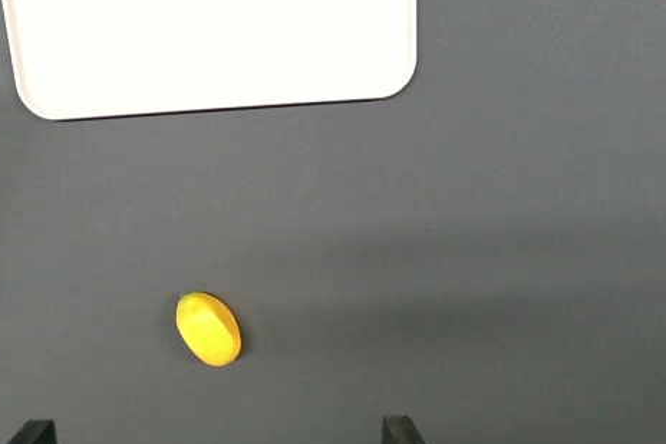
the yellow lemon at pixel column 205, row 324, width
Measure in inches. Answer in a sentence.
The span of the yellow lemon at pixel column 205, row 324 from edge to edge is 2.2 in.
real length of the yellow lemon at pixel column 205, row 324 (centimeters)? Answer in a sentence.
The maximum extent of the yellow lemon at pixel column 205, row 324 is roughly 8.2 cm.
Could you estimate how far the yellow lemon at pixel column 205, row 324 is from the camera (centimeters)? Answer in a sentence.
From the lens, the yellow lemon at pixel column 205, row 324 is about 56.1 cm away.
